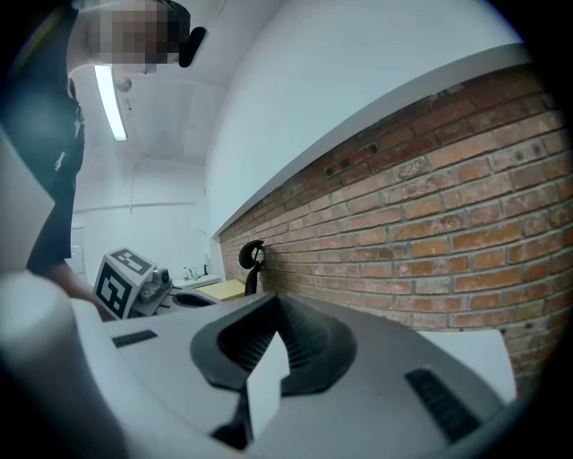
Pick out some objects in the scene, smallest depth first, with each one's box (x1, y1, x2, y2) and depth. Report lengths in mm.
black office chair: [239, 240, 265, 296]; 788 mm
yellow board: [196, 280, 244, 301]; 1173 mm

